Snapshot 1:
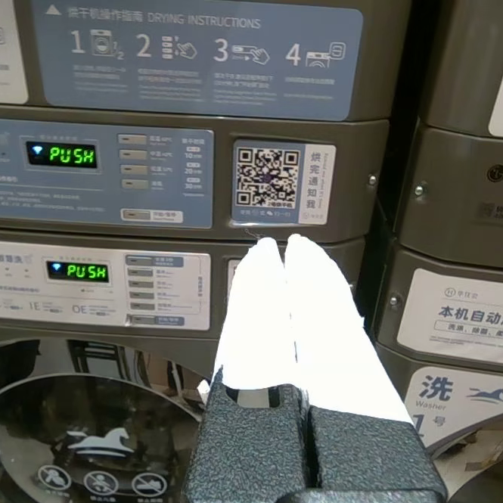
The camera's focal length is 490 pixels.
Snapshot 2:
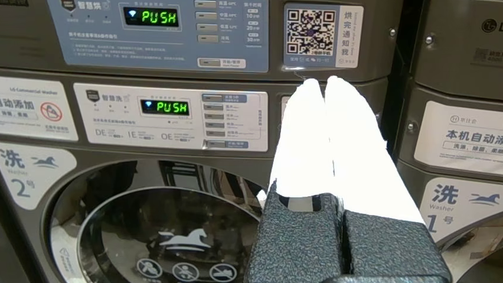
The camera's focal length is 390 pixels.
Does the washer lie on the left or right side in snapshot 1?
Left.
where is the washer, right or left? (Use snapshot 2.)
Left.
